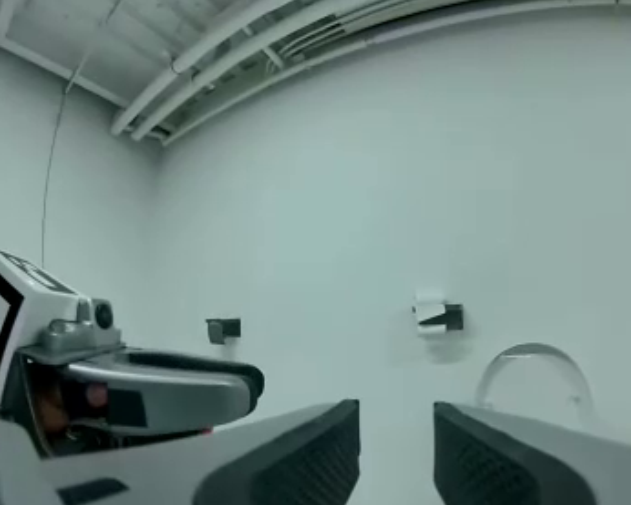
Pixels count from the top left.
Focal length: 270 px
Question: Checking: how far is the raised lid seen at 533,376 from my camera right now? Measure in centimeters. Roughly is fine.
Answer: 57 centimeters.

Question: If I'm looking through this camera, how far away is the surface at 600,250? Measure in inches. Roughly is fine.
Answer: Its depth is about 24 inches.

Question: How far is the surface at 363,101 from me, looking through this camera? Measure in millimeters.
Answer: Maybe 1304 millimeters.

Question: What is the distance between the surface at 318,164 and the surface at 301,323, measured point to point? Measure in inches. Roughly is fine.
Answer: Close to 31 inches.

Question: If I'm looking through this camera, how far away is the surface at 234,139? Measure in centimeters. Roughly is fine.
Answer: 184 centimeters.

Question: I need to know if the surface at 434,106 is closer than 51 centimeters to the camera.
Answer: No.

